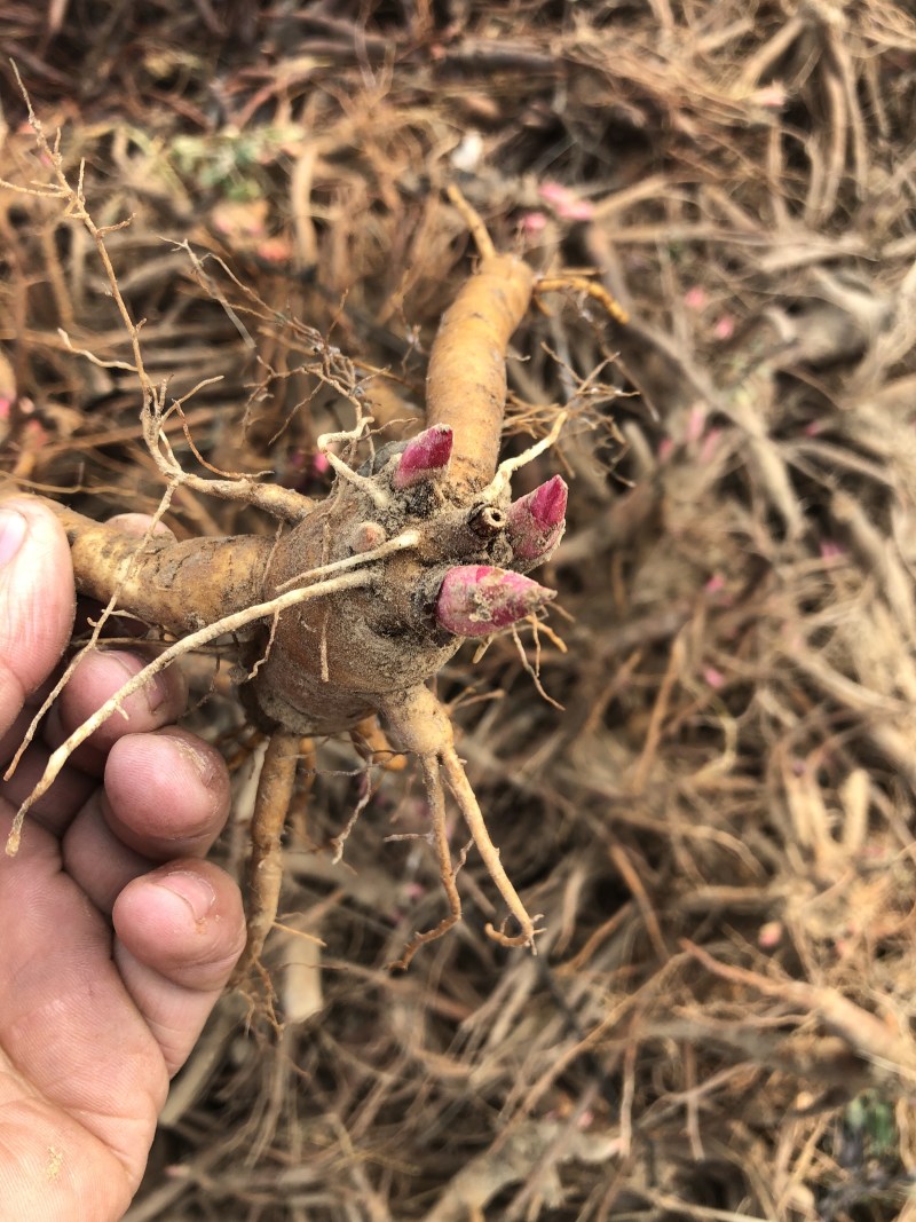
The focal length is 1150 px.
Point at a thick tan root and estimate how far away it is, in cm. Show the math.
Location: (478, 359)
Opposite edges: (460, 488), (475, 214)
Size in the image = sqrt((475 - 460)^2 + (488 - 214)^2) = 274 px
Real size: about 3.7 cm
Depth = focal length * real size / size in the image = 1150 * 3.7 / 274 = 15.5 cm
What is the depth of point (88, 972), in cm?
15.3
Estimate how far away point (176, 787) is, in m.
0.147
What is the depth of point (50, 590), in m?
0.146
